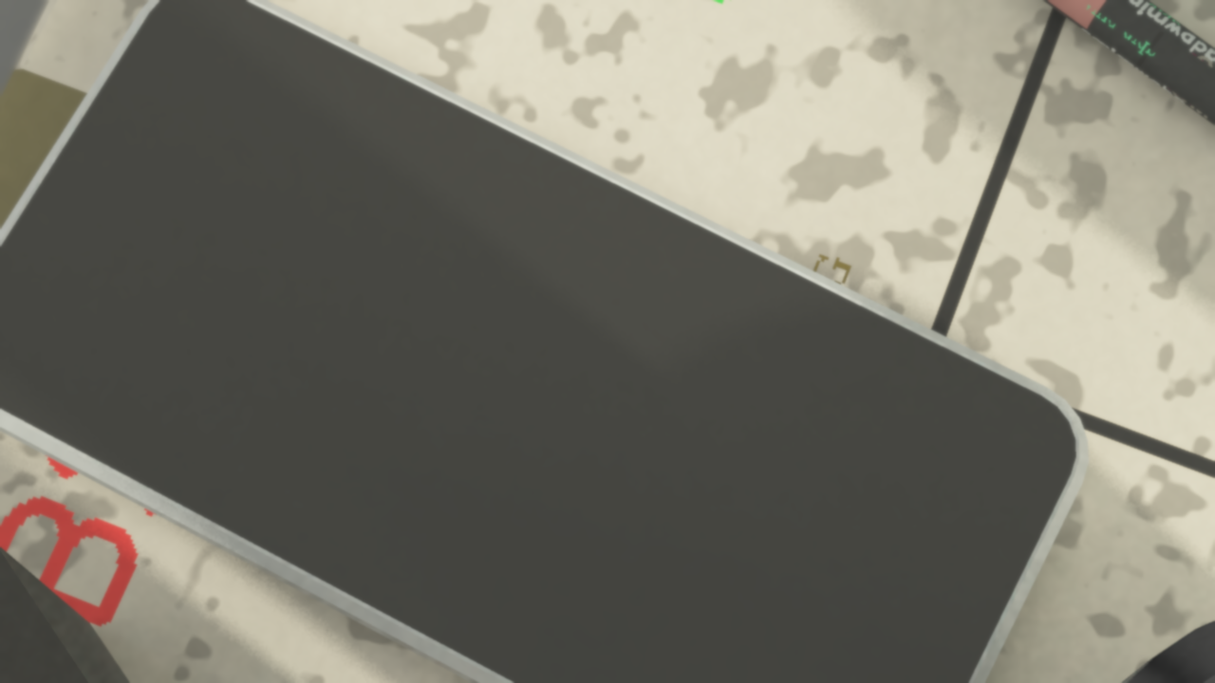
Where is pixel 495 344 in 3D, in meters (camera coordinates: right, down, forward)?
(-0.016, 0.000, 0.344)

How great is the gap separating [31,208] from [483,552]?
82 mm

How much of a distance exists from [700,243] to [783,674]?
62 mm

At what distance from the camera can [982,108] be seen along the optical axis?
0.362m

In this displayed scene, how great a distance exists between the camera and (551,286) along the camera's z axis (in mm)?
346

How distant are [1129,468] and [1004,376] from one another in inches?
0.90

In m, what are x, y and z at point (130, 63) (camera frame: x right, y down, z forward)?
(-0.069, -0.040, 0.357)

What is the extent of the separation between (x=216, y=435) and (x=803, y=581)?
0.083 meters

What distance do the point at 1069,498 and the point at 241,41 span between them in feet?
0.444

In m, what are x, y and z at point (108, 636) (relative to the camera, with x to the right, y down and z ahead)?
(-0.069, 0.041, 0.341)

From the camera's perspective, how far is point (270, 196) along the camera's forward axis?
0.350 m

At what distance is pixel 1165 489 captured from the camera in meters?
0.346

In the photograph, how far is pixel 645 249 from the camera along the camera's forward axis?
348 mm

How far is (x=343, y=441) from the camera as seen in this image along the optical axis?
0.340 meters

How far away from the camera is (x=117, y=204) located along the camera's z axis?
35.0 centimetres

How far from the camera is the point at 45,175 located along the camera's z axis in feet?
1.154

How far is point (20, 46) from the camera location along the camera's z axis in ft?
4.376

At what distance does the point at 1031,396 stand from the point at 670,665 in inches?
2.47
